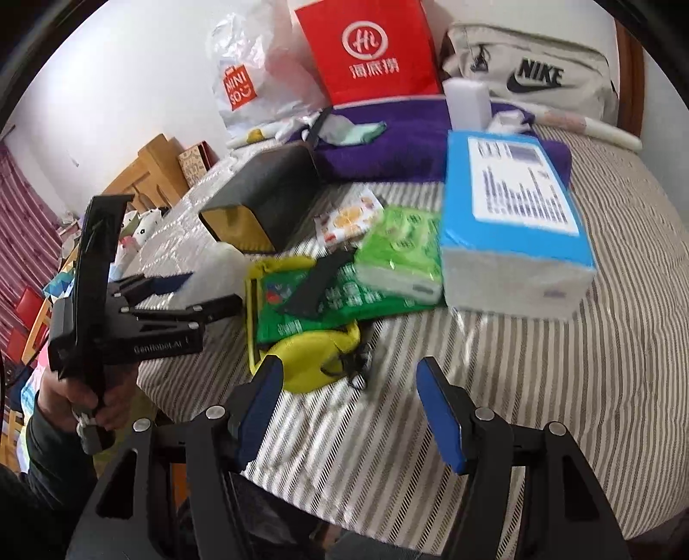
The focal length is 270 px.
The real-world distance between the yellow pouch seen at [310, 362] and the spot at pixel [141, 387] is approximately eight inches.
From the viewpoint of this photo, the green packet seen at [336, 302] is seven inches away.
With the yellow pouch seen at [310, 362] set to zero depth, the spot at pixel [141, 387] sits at two inches.
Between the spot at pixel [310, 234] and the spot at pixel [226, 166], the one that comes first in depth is the spot at pixel [310, 234].
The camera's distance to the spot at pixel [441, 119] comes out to thirteen inches.
